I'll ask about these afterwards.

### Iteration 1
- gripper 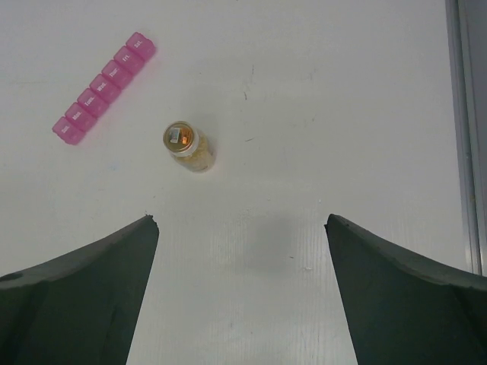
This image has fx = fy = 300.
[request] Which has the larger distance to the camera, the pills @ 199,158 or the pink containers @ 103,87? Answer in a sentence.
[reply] Checking the pills @ 199,158 against the pink containers @ 103,87, the farther from the camera turns out to be the pink containers.

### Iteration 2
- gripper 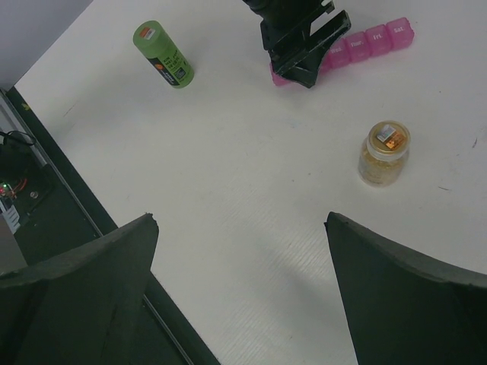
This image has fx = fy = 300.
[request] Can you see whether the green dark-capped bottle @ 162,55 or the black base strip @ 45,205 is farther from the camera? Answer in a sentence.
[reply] Between the green dark-capped bottle @ 162,55 and the black base strip @ 45,205, the one lying at greater depth is the black base strip.
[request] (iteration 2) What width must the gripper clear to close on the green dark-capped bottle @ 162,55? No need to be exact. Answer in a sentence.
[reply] The width of the green dark-capped bottle @ 162,55 is 2 inches.

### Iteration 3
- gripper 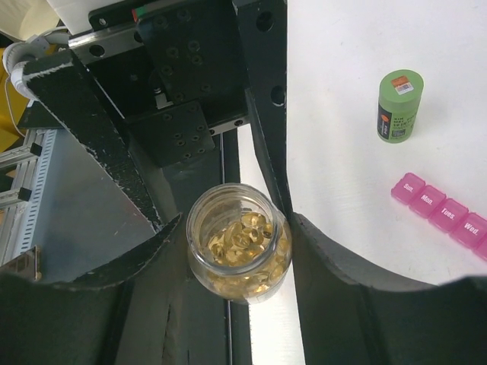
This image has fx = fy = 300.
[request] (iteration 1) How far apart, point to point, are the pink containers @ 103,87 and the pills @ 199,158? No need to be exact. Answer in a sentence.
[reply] The vector from the pink containers @ 103,87 to the pills @ 199,158 has a length of 8 inches.
